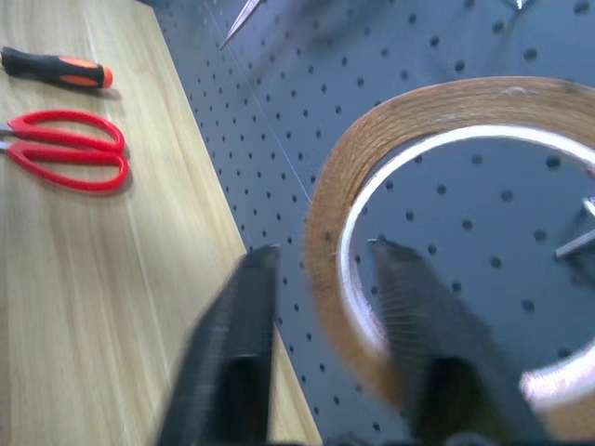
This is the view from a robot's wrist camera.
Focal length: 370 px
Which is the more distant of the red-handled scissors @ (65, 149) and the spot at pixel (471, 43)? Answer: the red-handled scissors @ (65, 149)
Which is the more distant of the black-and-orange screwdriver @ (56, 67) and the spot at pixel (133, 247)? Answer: the black-and-orange screwdriver @ (56, 67)
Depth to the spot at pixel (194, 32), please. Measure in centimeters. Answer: roughly 43.6 cm
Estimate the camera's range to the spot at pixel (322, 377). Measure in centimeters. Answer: roughly 28.6 cm
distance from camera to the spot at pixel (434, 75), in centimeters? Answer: roughly 22.8 cm
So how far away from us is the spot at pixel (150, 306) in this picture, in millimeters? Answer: roughly 254 mm
